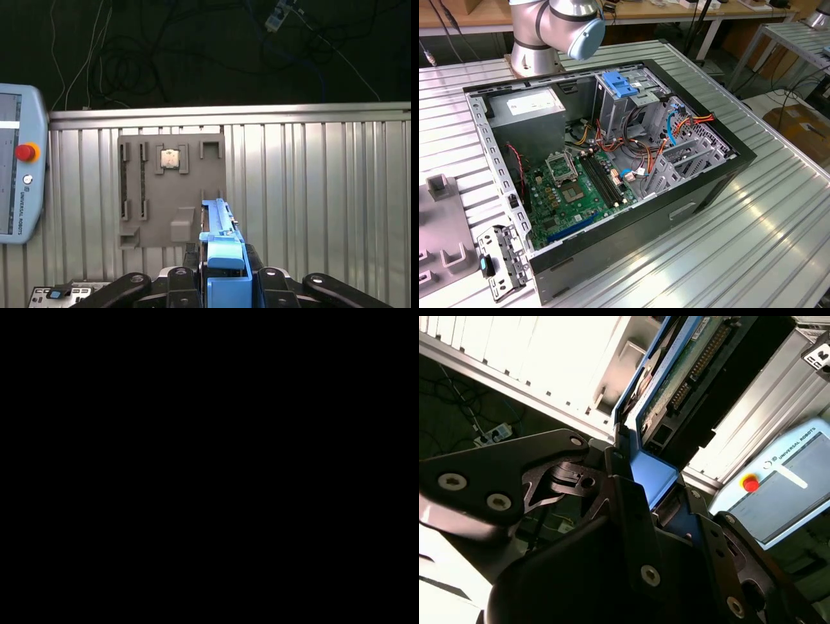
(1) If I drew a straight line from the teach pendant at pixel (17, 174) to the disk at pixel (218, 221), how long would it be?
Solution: The distance of the teach pendant at pixel (17, 174) from the disk at pixel (218, 221) is about 0.453 m.
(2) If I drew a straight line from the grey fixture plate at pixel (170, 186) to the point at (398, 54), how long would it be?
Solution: The distance of the grey fixture plate at pixel (170, 186) from the point at (398, 54) is about 1.490 m.
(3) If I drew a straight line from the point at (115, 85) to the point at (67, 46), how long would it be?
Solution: The distance of the point at (115, 85) from the point at (67, 46) is about 0.335 m.
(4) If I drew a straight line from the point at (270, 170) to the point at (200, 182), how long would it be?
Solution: The distance of the point at (270, 170) from the point at (200, 182) is about 0.138 m.
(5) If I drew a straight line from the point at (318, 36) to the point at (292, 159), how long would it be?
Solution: The distance of the point at (318, 36) from the point at (292, 159) is about 1.121 m.
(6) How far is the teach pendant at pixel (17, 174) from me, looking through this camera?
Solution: In camera coordinates, the teach pendant at pixel (17, 174) has a depth of 0.460 m.
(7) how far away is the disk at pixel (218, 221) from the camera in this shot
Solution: From the lens, the disk at pixel (218, 221) is about 0.178 m away.
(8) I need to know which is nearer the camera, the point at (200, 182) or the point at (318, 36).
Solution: Looking at the point at (200, 182) and the point at (318, 36), what sits nearer the lens is the point at (200, 182).
